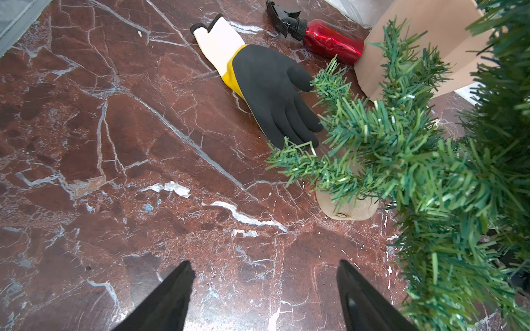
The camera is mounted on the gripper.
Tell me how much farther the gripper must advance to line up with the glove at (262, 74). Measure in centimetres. 24.7 centimeters.
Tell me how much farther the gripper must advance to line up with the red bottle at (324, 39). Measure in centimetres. 33.8 centimeters.
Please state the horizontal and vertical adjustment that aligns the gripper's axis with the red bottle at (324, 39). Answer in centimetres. 11.2 centimeters to the right, 12.6 centimeters up.
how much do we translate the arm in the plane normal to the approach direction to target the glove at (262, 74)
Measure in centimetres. 0.2 centimeters to the left, 7.6 centimeters up.
